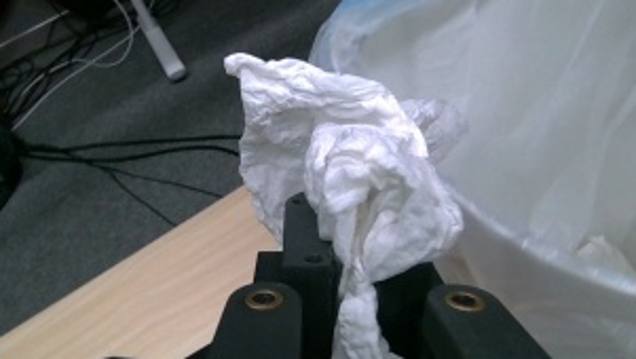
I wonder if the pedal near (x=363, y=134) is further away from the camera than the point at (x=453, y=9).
not in this picture
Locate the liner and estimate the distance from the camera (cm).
(x=590, y=121), 28 cm
